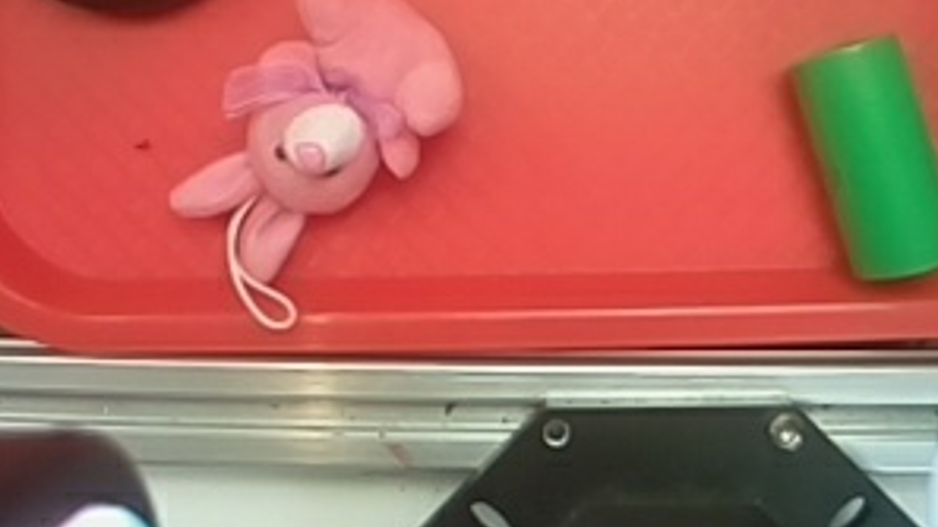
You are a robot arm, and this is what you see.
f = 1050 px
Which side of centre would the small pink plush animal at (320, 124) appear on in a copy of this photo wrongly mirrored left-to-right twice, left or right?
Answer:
left
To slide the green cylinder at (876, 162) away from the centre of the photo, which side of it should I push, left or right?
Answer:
left
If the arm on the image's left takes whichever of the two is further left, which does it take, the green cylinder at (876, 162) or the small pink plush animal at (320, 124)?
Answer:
the small pink plush animal
